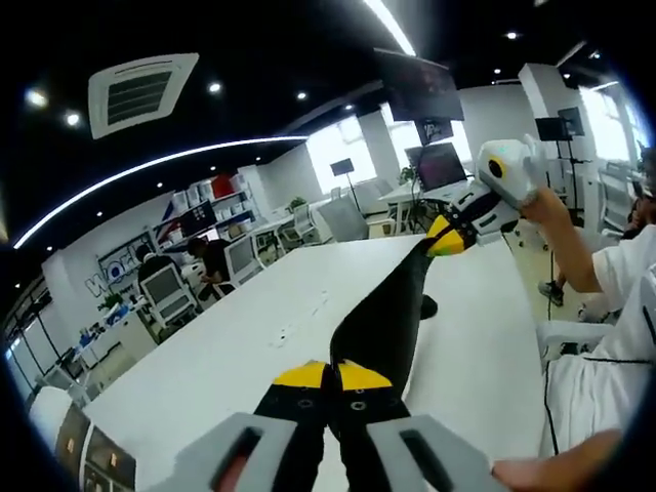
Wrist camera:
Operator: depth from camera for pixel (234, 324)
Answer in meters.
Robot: About 0.700 m.
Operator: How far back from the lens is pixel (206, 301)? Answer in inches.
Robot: Roughly 92.6 in.
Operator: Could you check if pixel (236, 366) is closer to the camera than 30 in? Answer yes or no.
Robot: yes
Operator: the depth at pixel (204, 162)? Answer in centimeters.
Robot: About 419.5 cm from the camera.
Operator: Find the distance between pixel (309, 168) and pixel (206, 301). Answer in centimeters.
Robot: I'd say 456.0 cm.
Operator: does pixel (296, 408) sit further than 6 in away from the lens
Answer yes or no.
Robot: no
